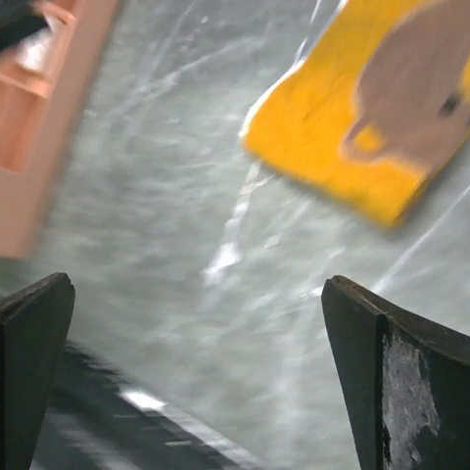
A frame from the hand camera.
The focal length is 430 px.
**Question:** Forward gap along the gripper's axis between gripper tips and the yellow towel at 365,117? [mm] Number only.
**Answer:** 166

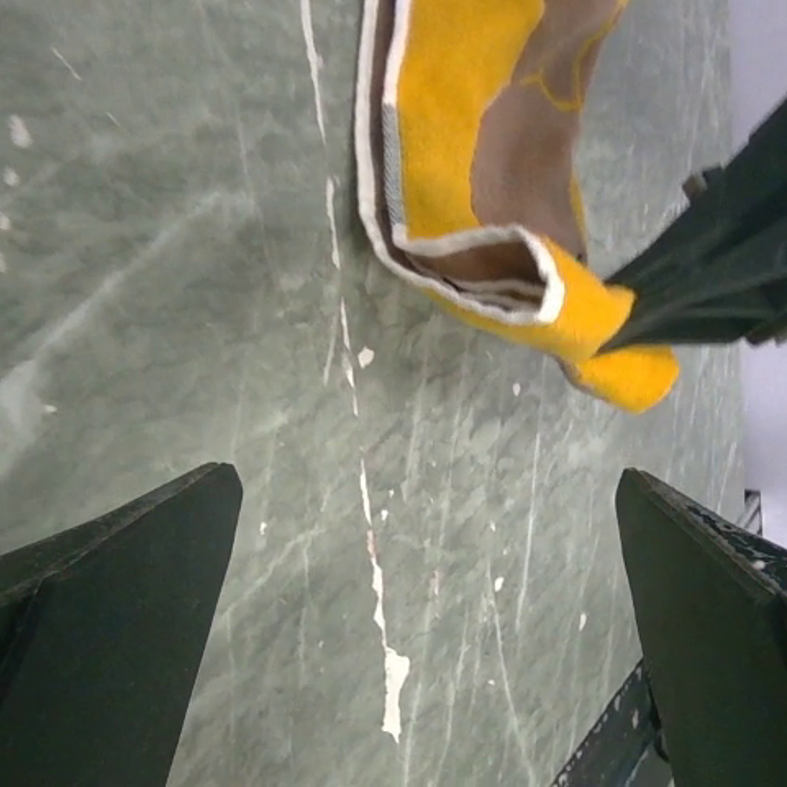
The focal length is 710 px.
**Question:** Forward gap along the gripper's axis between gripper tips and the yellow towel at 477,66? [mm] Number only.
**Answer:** 202

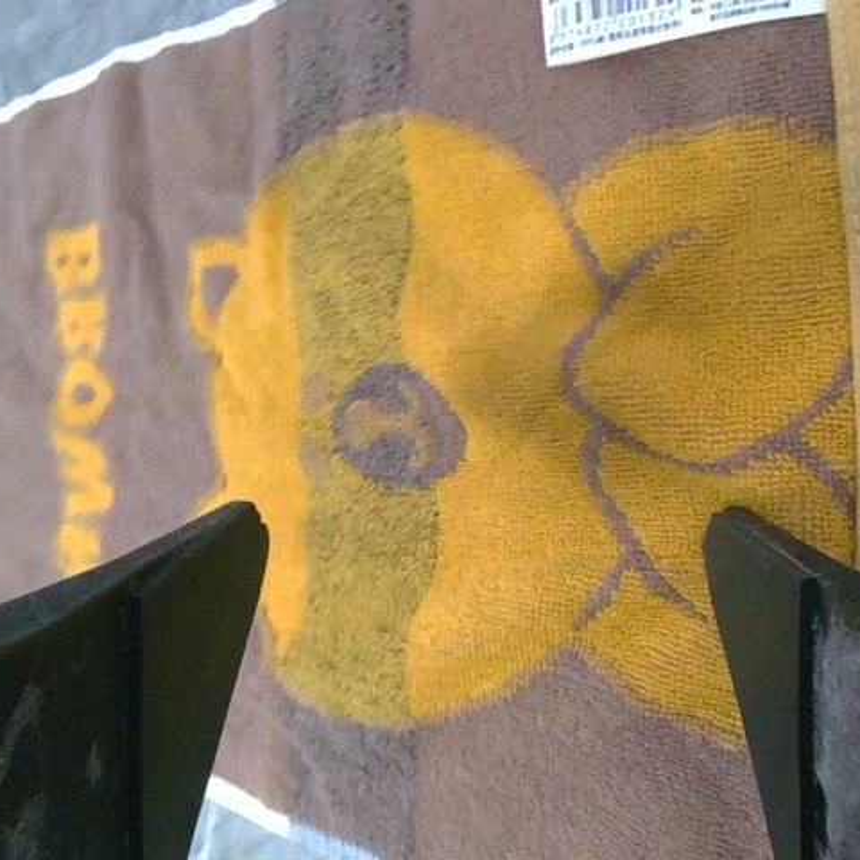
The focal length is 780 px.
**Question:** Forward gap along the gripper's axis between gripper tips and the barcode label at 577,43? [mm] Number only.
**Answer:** 89

